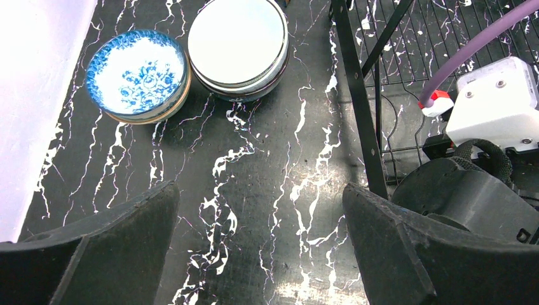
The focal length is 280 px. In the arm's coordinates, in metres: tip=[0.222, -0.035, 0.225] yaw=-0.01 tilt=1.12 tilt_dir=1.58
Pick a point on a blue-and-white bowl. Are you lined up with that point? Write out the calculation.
Blue-and-white bowl: pixel (139, 70)
Where the gripper would land if lowered straight down: (267, 207)
Gap right in the picture ≈ -0.166 m
Gap up in the picture ≈ 0.172 m
Picture right, in the arm's axes = (cos(yaw), sin(yaw)) = (cos(-0.01), sin(-0.01)) = (1.000, -0.010)
Picture up, in the arm's axes = (-sin(yaw), cos(yaw)) = (0.010, 1.000)
Move = gap right · picture right + gap up · picture up = -0.166 · (1.000, -0.010) + 0.172 · (0.010, 1.000) = (-0.164, 0.174) m
New position = tip + move = (0.222, -0.035) + (-0.164, 0.174) = (0.058, 0.139) m
Distance to move = √((-0.164)² + 0.174²) = 0.239 m
Lined up (within 0.02 m)? 0.239 ≥ 0.02, so no
